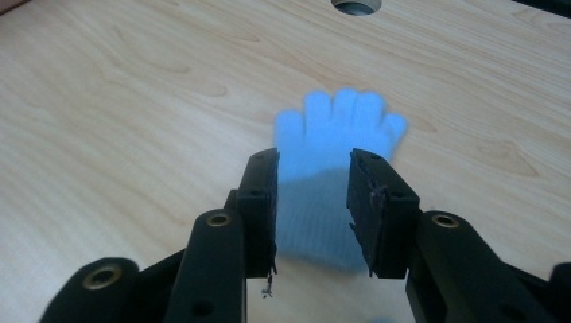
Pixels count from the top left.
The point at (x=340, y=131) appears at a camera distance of 195 mm.
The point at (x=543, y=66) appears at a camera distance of 237 mm.
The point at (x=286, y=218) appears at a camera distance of 159 mm.
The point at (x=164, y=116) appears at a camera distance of 216 mm.
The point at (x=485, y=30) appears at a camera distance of 261 mm.
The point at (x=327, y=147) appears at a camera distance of 189 mm.
